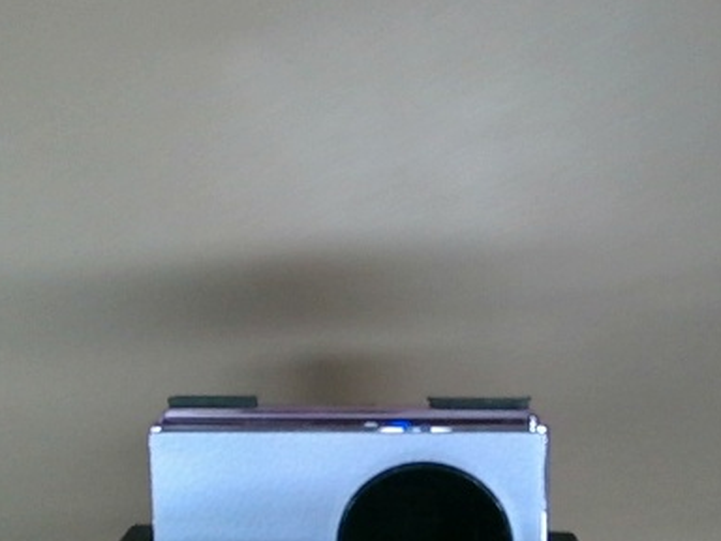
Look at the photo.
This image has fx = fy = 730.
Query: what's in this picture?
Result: A pale bluish, flat device with a black round area and dark pieces at its edges sits at the bottom, in front of a blurry, plain beige-grey background.
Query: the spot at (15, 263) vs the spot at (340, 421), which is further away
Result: The spot at (15, 263)
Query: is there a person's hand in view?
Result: No, there's no hand visible.
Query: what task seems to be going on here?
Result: No clear task visible.
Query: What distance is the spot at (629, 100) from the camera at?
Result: Around 0.279 m
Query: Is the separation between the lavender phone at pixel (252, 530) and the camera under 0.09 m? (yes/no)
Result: No
